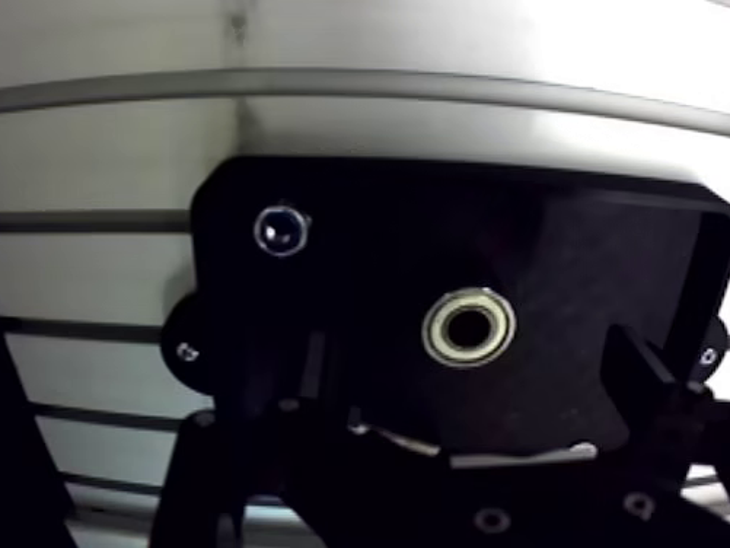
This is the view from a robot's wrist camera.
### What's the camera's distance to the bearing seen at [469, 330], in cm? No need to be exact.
Around 20 centimeters

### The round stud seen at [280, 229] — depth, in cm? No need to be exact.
Around 18 centimeters

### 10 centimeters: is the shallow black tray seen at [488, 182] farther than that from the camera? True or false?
True

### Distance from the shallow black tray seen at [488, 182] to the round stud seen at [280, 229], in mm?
Around 70 millimeters

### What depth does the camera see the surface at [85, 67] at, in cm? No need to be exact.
Around 17 centimeters

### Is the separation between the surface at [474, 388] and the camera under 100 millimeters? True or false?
False

